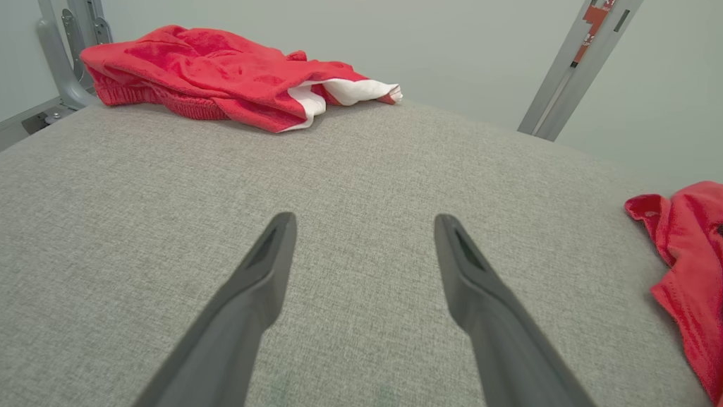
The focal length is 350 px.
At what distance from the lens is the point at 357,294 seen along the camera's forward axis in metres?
0.190

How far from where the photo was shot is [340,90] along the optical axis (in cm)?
32.6

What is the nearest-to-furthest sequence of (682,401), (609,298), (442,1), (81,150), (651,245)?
1. (682,401)
2. (609,298)
3. (81,150)
4. (651,245)
5. (442,1)

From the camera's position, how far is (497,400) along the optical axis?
2.53 inches

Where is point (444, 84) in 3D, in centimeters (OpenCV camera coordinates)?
(16.6, -24.1, 69.8)

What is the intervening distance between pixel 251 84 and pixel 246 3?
20.75 inches

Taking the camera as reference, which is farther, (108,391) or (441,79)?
(441,79)

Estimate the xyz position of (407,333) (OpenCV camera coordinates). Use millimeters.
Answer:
(24, 68, 178)

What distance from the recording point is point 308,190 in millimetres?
244

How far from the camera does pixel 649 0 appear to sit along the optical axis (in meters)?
0.531

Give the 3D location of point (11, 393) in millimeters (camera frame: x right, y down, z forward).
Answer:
(-146, 80, 131)

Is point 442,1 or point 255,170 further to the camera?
point 442,1

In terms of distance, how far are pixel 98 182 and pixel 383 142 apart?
0.218 m

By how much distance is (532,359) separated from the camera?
0.203 ft

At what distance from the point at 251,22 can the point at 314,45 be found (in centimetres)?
14.3

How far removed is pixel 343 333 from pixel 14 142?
35.56 inches

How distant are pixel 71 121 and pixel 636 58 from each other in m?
0.801

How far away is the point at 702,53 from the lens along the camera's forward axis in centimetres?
55.3

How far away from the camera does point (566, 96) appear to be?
0.651 metres

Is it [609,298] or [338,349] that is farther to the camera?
[609,298]

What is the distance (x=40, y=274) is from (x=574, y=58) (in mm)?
766

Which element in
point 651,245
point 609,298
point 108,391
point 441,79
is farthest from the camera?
point 441,79

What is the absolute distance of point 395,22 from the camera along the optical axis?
0.648 m
